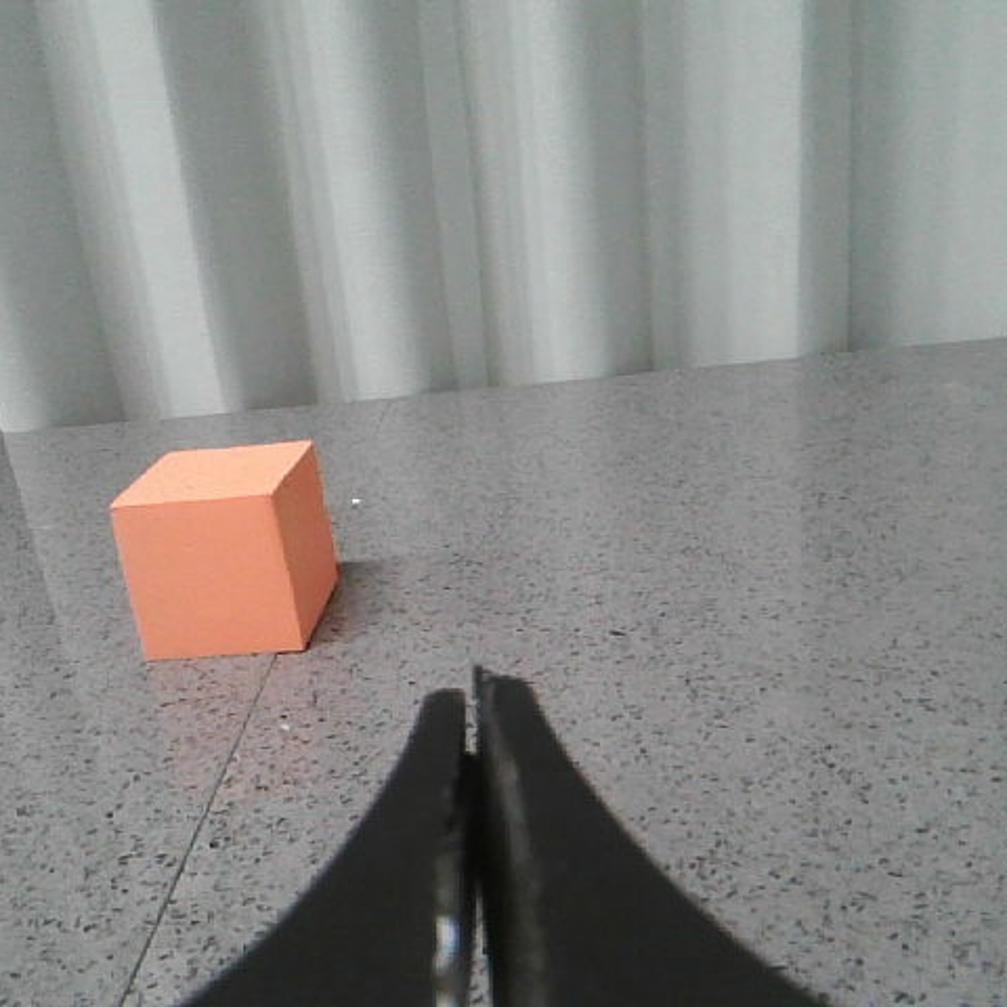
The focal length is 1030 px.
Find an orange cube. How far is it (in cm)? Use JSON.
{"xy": [225, 544], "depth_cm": 36.4}
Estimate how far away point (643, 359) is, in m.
0.714
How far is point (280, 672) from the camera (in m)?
0.363
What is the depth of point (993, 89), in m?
0.631
